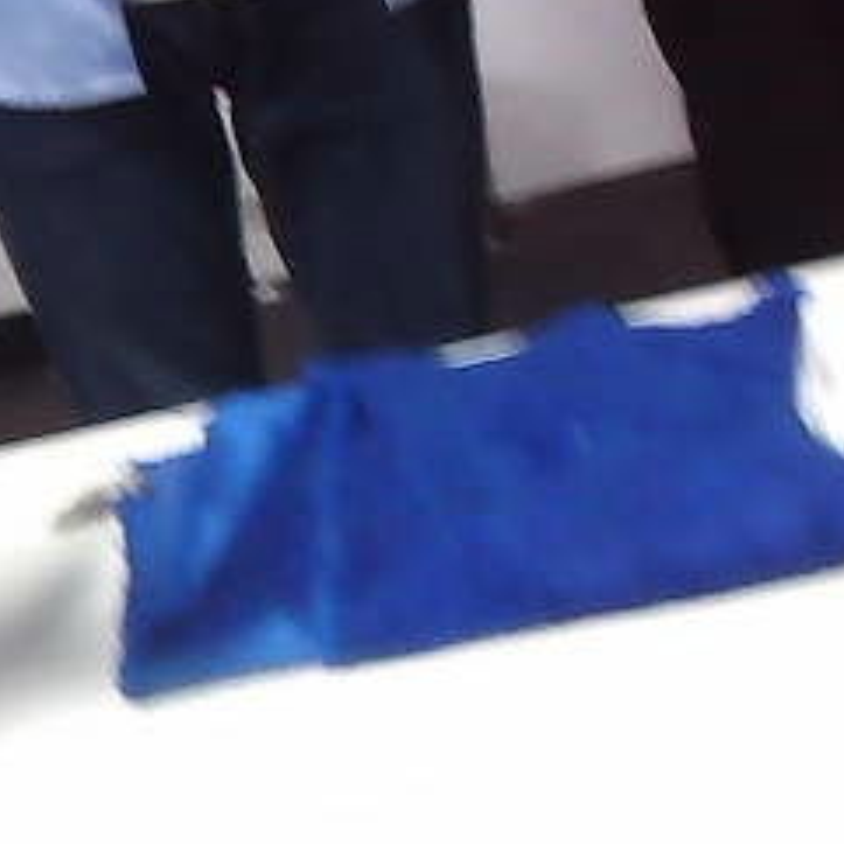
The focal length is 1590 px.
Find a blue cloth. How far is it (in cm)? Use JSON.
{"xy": [397, 502], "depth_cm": 43.5}
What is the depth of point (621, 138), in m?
3.47
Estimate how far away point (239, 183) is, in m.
1.09
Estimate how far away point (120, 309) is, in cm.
105.2
